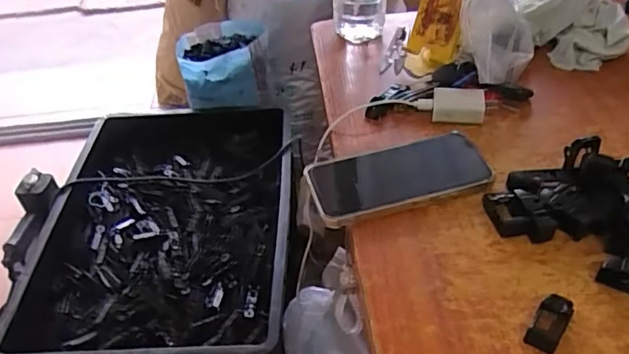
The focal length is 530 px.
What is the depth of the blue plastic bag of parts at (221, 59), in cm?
117.1
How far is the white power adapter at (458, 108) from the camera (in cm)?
56.7
